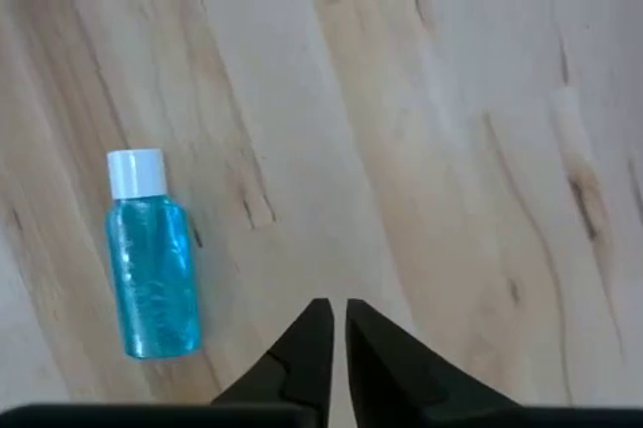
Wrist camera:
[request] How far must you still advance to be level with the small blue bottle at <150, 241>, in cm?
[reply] Around 7.6cm
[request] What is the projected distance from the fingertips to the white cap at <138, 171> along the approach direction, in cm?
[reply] Around 8.1cm
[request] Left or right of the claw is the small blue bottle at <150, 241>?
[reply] Left
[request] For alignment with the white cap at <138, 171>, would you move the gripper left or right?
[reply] Left
